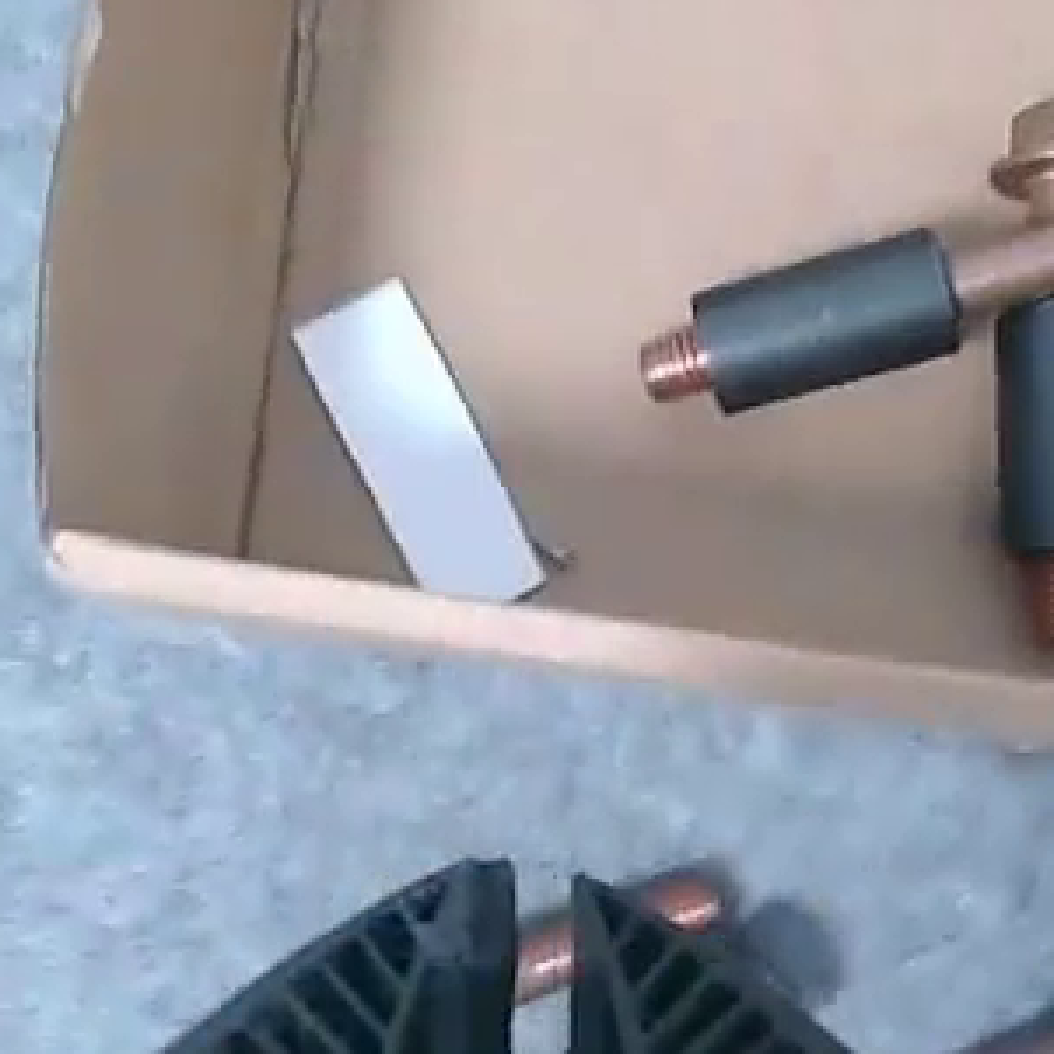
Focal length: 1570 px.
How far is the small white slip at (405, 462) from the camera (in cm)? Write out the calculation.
Real span ≈ 1.9 cm
Opposite edges: (365, 483), (478, 427)
Span in pixels = √((478 − 365)² + (483 − 427)²) = 126 px
Depth = focal length × real span / span in pixels = 1570 × 1.9 / 126 = 23.7 cm
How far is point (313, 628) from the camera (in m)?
0.167
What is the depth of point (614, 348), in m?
0.233
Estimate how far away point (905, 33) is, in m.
0.236
